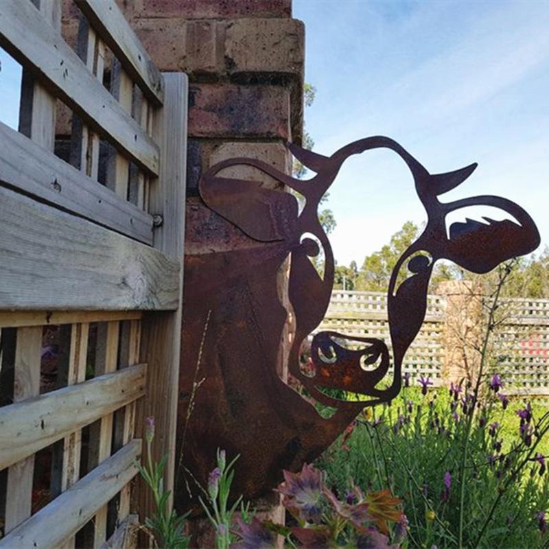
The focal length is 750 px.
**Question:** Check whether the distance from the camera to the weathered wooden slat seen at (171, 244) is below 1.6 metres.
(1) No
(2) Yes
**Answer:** 2

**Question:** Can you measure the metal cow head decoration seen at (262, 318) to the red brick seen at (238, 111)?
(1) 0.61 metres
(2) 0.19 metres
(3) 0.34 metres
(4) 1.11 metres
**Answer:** 3

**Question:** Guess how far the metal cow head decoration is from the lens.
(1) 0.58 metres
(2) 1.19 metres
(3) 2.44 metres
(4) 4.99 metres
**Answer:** 2

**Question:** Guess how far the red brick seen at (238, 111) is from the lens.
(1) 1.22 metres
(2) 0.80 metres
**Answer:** 1

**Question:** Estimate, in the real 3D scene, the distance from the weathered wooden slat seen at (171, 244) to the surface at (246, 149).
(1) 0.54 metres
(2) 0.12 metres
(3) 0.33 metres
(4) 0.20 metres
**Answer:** 4

